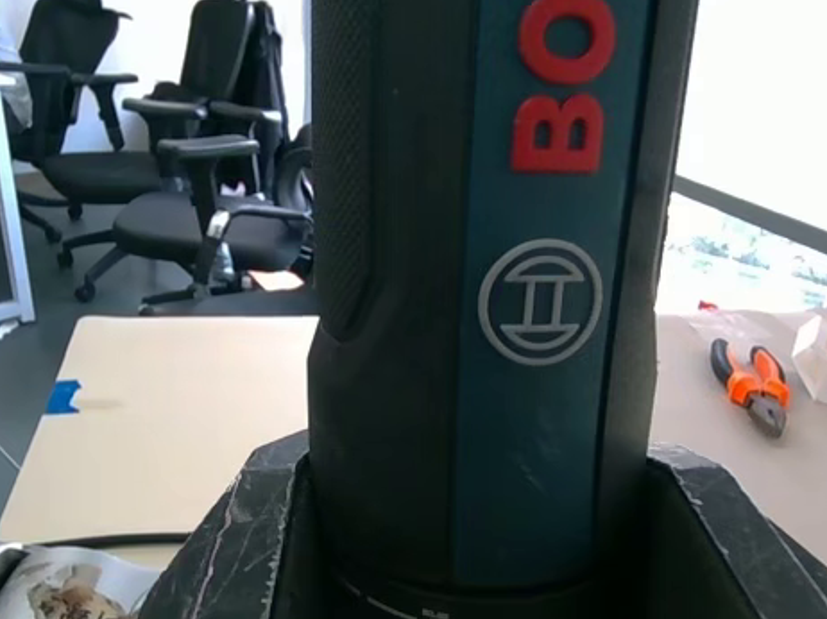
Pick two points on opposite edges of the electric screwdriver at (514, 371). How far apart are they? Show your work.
True size ≈ 3.5 cm
Endpoints: (310, 370), (654, 373)
Apparent size = √((654 - 310)² + (373 - 370)²) = 344 px
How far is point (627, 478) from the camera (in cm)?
7.4
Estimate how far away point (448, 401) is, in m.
0.065
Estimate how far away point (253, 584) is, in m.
0.062
